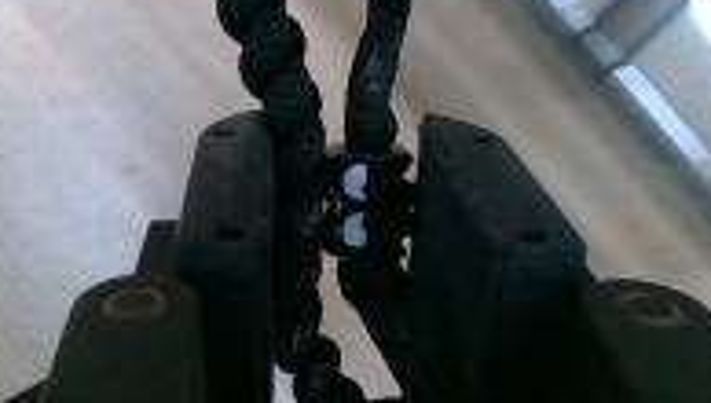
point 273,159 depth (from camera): 9.6 centimeters.
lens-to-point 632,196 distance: 17.2 centimeters.
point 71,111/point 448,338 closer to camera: Point 448,338.
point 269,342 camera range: 7.9 centimeters.
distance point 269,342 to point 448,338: 2.2 centimeters.
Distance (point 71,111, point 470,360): 10.5 centimeters.
